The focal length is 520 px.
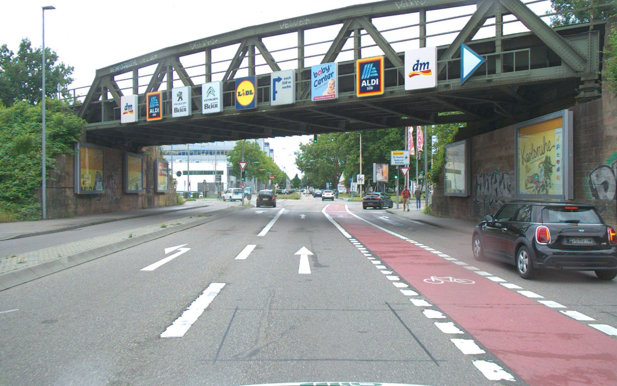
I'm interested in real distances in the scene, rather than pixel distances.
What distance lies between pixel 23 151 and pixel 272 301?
1004 inches

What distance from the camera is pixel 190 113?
2676cm

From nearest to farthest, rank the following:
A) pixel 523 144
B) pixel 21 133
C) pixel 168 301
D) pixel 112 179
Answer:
pixel 168 301, pixel 523 144, pixel 21 133, pixel 112 179

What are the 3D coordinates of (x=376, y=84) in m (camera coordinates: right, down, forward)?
(2.54, -4.05, 20.99)

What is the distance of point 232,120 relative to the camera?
2806cm

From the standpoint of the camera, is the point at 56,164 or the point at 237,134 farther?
the point at 237,134

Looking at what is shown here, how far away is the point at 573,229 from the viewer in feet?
28.8

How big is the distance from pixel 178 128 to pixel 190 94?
19.8ft

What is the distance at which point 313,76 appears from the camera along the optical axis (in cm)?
2253

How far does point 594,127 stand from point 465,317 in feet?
38.4

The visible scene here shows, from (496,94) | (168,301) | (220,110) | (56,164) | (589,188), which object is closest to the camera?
(168,301)

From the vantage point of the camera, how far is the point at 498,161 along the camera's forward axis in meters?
23.3

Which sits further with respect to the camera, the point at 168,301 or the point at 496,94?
the point at 496,94

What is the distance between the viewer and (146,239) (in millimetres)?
14939

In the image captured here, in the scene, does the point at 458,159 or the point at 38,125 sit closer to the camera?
the point at 458,159

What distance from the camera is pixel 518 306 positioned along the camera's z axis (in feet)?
23.2

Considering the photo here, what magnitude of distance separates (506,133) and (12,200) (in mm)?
23225

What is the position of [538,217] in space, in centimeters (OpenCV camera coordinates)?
(445, 53, 1028)

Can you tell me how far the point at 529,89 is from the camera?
22.1 m

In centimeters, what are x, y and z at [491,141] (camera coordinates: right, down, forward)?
(822, -211, 2391)

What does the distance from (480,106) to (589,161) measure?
11.1 metres

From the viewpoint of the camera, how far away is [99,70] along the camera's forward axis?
1233 inches

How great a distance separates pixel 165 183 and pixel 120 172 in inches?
463
